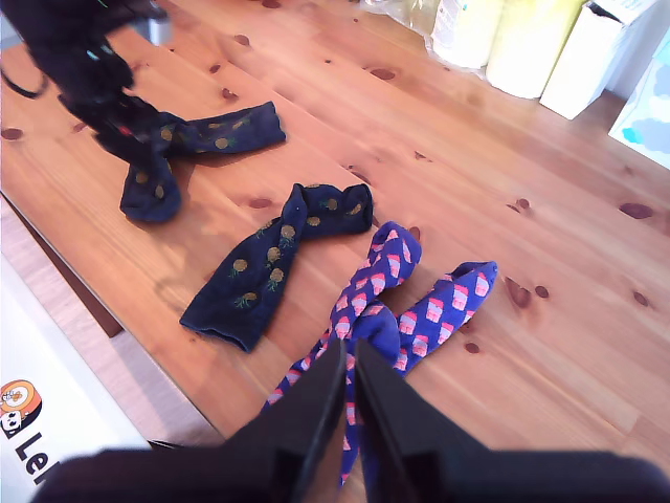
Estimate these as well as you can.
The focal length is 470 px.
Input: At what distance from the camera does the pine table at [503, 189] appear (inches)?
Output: around 23.8 in
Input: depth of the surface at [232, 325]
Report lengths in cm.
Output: around 45.4 cm
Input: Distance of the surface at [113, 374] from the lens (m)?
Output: around 1.166 m
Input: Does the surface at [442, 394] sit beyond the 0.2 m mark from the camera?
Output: yes
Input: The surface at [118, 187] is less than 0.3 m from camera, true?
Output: no
